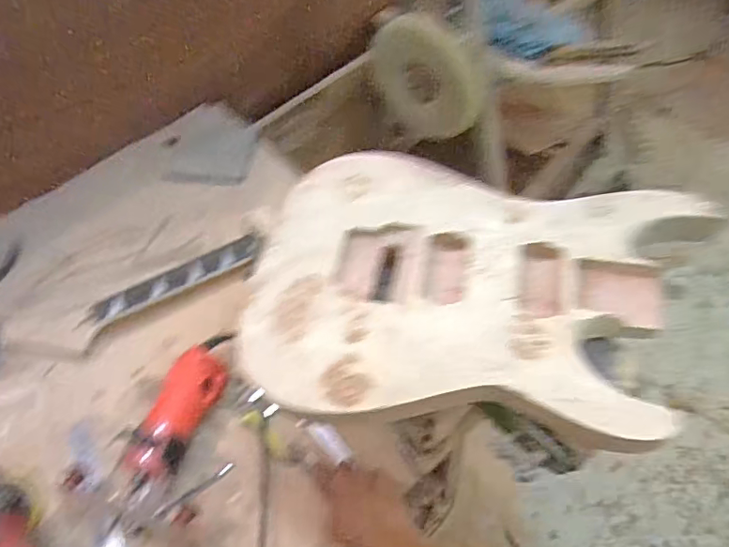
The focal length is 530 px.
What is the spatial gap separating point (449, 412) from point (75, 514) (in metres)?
0.51

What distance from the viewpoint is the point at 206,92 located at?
1184 mm

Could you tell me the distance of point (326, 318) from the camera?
0.48 metres

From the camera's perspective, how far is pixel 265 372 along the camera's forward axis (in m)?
0.46

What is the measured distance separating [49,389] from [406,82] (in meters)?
0.91

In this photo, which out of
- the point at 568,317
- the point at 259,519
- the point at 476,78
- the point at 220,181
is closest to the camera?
the point at 568,317

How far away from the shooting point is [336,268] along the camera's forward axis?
508 millimetres

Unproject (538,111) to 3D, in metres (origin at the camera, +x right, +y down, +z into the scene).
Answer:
(0.546, -0.509, 1.677)

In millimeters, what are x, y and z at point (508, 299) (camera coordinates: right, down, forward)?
(128, 23, 470)

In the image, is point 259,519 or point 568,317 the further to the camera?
point 259,519

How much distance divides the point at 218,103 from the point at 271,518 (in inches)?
35.26

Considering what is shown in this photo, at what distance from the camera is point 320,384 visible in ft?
1.47

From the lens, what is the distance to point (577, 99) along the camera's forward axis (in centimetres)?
163.7

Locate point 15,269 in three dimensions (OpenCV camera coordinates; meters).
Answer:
(-0.607, -0.006, 0.943)

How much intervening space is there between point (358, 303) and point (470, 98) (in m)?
0.80

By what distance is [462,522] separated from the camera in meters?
1.29

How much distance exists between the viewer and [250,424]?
2.426 feet

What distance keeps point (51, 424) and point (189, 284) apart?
27.5 centimetres

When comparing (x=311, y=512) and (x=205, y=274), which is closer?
(x=311, y=512)

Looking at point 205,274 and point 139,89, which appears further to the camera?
point 139,89

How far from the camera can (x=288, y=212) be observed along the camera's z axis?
1.812 feet

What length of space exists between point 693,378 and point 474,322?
1.21 meters

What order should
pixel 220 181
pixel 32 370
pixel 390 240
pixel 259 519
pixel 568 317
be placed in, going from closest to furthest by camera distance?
1. pixel 568 317
2. pixel 390 240
3. pixel 259 519
4. pixel 32 370
5. pixel 220 181
